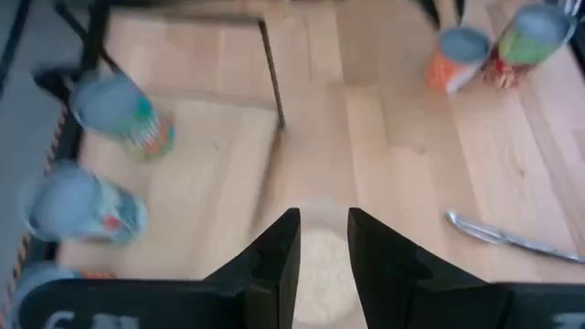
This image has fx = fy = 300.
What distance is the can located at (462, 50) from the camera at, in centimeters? 36.9 centimeters.
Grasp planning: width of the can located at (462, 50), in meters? 0.057 meters.
